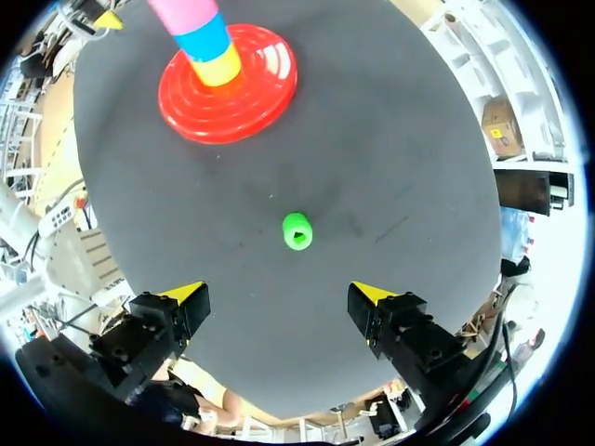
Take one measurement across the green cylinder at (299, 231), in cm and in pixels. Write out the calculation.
Physical size ~ 2.5 cm
Edge pixels: (283, 231), (311, 231)
Apparent size = 311 - 283 = 28 px
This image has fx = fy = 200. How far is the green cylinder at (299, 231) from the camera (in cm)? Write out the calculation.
Depth = focal length * physical size / apparent size = 200 * 2.5 / 28 = 17.9 cm
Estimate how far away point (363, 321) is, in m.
0.08
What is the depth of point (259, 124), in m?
0.19
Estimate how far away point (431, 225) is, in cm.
21.6
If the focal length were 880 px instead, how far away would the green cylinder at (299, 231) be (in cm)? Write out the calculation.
Depth = focal length * physical size / apparent size = 880 * 2.5 / 28 = 78.6 cm
